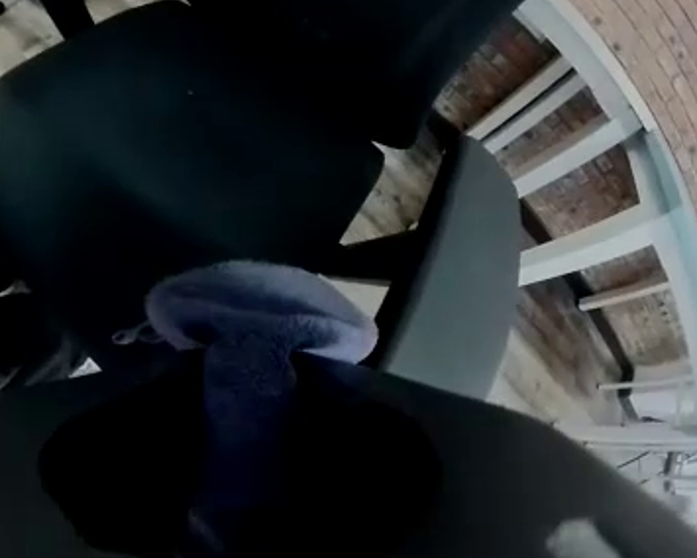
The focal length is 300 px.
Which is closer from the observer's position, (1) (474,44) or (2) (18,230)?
(2) (18,230)

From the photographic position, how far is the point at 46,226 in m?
0.19

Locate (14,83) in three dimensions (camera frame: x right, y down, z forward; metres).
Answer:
(-0.388, -0.220, 0.153)

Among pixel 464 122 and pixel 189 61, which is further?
pixel 464 122

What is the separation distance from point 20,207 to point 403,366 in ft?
1.20

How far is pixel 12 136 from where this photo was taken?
0.16m

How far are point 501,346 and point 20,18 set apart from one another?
64.51 inches

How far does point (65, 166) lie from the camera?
0.654ft

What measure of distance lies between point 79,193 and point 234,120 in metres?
0.21

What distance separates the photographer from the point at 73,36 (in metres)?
0.20

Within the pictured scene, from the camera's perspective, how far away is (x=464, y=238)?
0.653ft

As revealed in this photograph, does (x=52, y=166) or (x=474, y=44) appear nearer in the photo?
(x=52, y=166)

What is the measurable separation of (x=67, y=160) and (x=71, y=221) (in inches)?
2.90

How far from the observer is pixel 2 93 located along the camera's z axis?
0.14 metres

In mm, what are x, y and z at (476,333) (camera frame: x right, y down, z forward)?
(76, 33, 185)

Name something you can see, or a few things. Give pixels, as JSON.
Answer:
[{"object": "cloth", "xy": [256, 305]}]

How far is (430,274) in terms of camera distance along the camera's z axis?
17.7 centimetres

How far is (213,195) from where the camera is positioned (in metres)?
0.29
